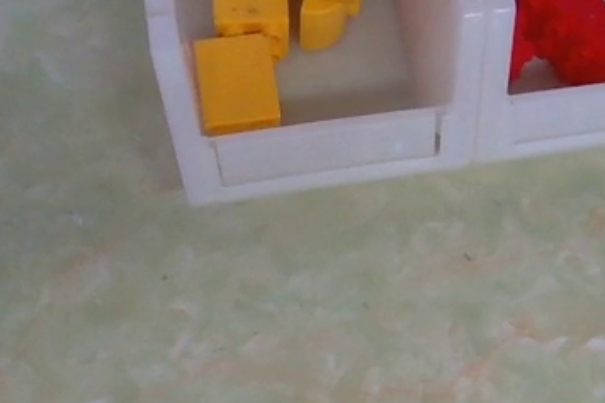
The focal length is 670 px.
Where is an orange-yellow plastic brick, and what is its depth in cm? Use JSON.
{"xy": [235, 67], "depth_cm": 27.8}
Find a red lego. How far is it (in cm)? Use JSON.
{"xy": [575, 29], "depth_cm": 29.4}
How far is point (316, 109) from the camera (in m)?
0.312
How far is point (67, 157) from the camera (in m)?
0.302
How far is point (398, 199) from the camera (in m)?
0.309
